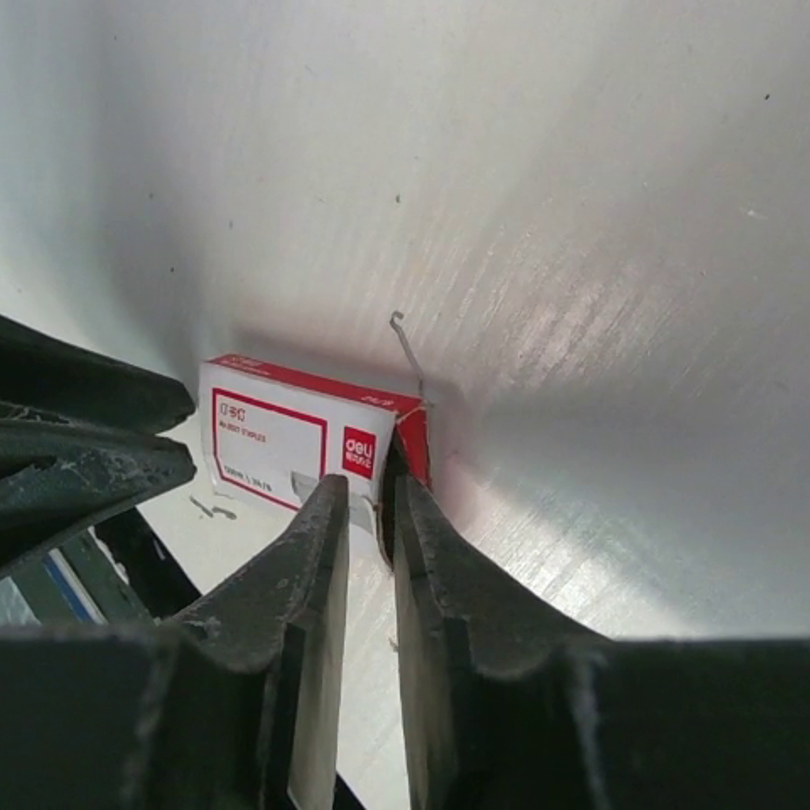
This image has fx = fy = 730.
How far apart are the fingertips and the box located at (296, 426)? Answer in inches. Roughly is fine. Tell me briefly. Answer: The separation between the fingertips and the box located at (296, 426) measures 1 inch.
